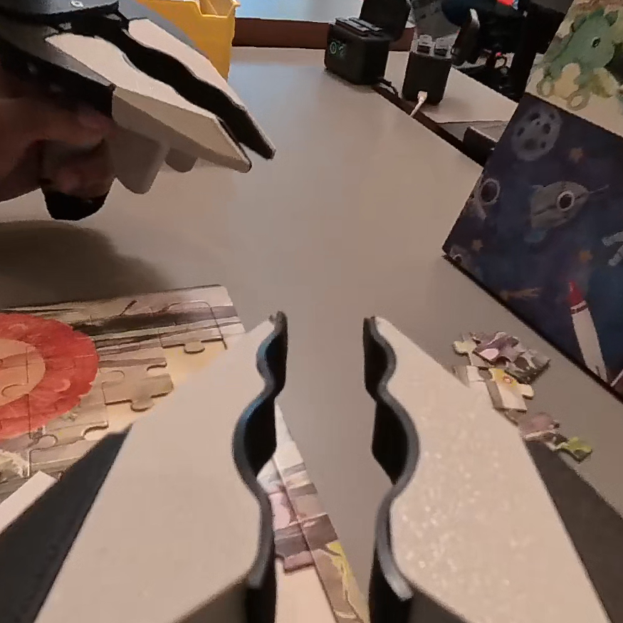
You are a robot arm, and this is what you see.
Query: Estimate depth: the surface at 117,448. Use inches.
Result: ~4 in
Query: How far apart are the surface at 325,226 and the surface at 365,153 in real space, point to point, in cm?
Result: ~15 cm
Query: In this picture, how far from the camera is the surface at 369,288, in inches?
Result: ~14 in
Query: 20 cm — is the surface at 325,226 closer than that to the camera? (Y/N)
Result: N
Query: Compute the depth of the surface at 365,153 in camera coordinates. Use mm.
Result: ~545 mm
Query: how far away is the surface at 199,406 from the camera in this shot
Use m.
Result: ~0.10 m
